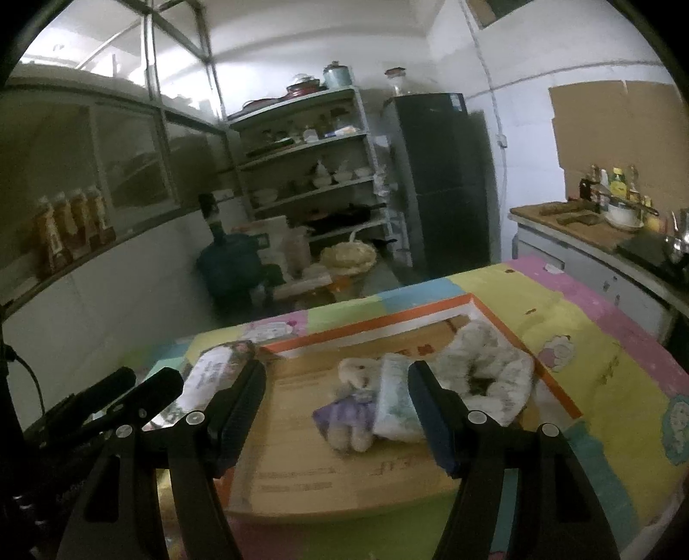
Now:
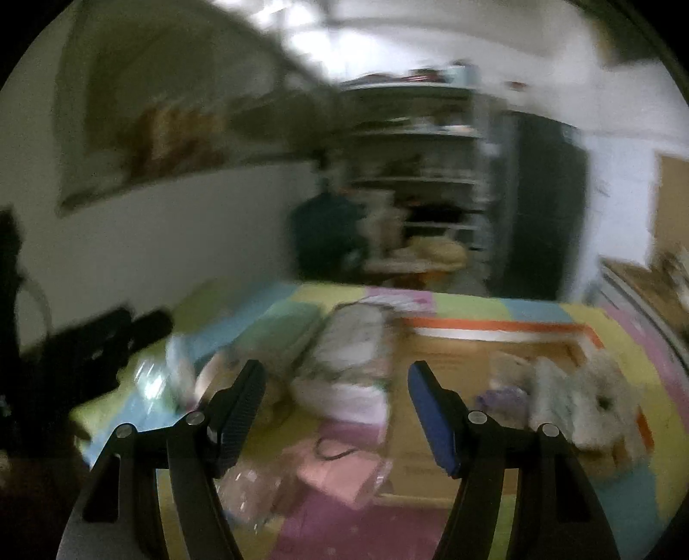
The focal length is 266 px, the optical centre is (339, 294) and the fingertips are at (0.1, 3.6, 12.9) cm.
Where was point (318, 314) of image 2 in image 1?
[188, 364]
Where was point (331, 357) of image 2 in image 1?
[183, 404]
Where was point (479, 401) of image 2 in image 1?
[315, 416]
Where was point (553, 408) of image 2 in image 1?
[397, 410]
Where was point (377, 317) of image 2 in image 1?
[228, 355]
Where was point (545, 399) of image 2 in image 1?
[386, 402]
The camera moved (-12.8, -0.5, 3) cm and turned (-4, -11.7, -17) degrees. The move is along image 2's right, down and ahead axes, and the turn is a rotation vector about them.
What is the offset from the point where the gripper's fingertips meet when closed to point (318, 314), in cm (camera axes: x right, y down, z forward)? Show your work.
In image 1: (188, 364)
Lens distortion: too large to triangulate
Estimated depth ≈ 29.3 cm
Right of the camera = (x − centre x) × depth ÷ focal length = (318 − 339) × 29.3 ÷ 266 = -2.3 cm
Down from the camera = (y − centre y) × depth ÷ focal length = (314 − 294) × 29.3 ÷ 266 = 2.2 cm
Offset = (right, down, depth) − fingertips = (-2.3, 2.2, 29.3) − (0.1, 3.6, 12.9) = (-2.4, -1.4, 16.4) cm
Between the fingers? no
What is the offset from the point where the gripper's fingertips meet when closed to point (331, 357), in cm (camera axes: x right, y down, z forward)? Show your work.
In image 1: (183, 404)
Lens distortion: too large to triangulate
Estimated depth ≈ 23.5 cm
Right of the camera = (x − centre x) × depth ÷ focal length = (331 − 339) × 23.5 ÷ 266 = -0.7 cm
Down from the camera = (y − centre y) × depth ÷ focal length = (357 − 294) × 23.5 ÷ 266 = 5.6 cm
Offset = (right, down, depth) − fingertips = (-0.7, 5.6, 23.5) − (0.1, 3.6, 12.9) = (-0.8, 2.0, 10.6) cm
Between the fingers? no
